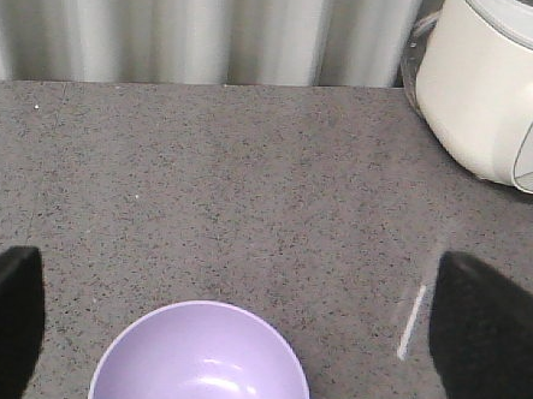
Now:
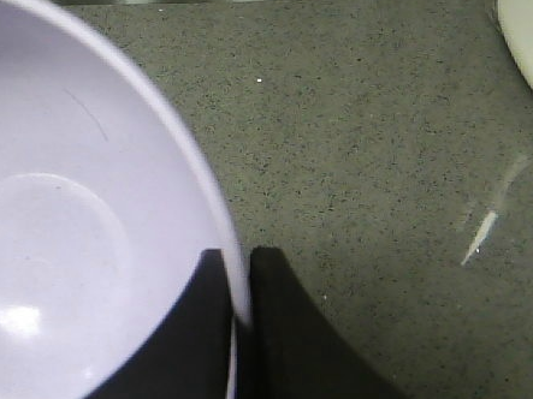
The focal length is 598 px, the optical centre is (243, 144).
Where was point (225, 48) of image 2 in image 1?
[178, 119]
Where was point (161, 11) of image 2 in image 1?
[118, 88]
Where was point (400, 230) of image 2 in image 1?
[346, 271]
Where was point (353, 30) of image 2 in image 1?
[293, 110]
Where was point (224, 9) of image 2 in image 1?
[177, 89]
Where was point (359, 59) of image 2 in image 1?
[300, 132]
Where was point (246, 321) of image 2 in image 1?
on the gripper
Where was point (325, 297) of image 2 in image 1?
hidden
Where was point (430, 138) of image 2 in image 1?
[367, 196]
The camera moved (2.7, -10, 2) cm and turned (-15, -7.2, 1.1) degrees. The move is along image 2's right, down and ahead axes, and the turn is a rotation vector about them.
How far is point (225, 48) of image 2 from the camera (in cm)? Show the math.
In image 1: (178, 119)
Lens distortion: small
Corrected for the turn = (178, 119) rotated by (15, 7.2, -1.1) degrees = (251, -42)
Shift in y = -42 − 48 = -90 px
Pixels from centre = -42 − 144 = -186 px
Depth = (focal length × move down − pixels from centre × move ahead) / shift = (598 × (-10) − (-186) × 2) / (-90) = (-5980 − (-372)) / (-90) = -5608 / (-90) = 62.3 cm
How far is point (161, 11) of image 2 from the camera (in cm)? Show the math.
In image 1: (118, 88)
Lens distortion: small
Corrected for the turn = (118, 88) rotated by (15, 7.2, -1.1) degrees = (187, -73)
Shift in y = -73 − 11 = -84 px
Pixels from centre = -73 − 144 = -217 px
Depth = (focal length × move down − pixels from centre × move ahead) / shift = (598 × (-10) − (-217) × 2) / (-84) = (-5980 − (-434)) / (-84) = -5546 / (-84) = 66.0 cm
